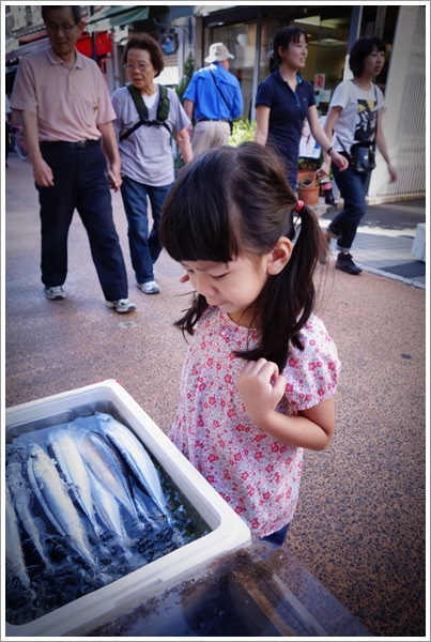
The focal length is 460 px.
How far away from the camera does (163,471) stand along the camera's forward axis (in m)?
1.15

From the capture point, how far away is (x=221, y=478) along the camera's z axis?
1.29 meters

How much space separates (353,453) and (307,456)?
9.3 inches

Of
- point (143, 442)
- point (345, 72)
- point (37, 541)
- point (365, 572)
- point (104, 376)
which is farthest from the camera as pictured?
point (345, 72)

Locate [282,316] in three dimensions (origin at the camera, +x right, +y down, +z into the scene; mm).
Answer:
(165, -12, 1113)

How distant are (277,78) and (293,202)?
3169mm

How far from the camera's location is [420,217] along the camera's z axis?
780 centimetres

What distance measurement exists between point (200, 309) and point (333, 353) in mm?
431

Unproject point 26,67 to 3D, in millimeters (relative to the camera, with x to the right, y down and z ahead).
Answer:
(-1290, -1723, 3104)

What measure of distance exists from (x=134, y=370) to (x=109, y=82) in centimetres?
1331

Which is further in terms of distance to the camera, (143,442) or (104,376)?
(104,376)

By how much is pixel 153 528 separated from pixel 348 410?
6.00ft

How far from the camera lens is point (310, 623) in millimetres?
804

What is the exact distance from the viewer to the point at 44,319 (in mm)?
3650

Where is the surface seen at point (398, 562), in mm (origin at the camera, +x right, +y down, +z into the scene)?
(687, 905, 1710)

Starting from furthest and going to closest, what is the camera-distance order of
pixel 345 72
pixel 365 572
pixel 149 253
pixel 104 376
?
pixel 345 72 → pixel 149 253 → pixel 104 376 → pixel 365 572

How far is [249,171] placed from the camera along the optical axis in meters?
1.02

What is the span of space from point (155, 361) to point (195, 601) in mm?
2269

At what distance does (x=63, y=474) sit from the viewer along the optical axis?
1.10 m

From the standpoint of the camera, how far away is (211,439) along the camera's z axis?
1286mm

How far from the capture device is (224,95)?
5.80 metres

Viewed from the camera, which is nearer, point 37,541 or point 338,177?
point 37,541

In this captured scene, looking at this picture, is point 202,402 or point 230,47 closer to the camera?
point 202,402
